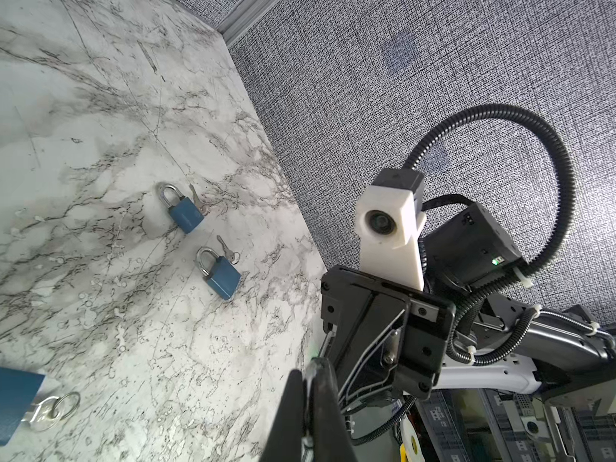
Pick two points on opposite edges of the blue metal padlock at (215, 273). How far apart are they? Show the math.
True size: about 4.1 cm
Edges: (207, 282), (228, 260)
Apparent size = sqrt((228 - 207)^2 + (282 - 260)^2) = 30 px
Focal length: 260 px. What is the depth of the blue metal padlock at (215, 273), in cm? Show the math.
Depth = focal length * true size / apparent size = 260 * 4.1 / 30 = 35.5 cm
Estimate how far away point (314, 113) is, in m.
0.676
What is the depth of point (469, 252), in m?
0.224
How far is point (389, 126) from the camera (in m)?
0.629
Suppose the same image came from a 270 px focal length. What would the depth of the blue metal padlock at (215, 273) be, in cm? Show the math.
Depth = focal length * true size / apparent size = 270 * 4.1 / 30 = 36.9 cm
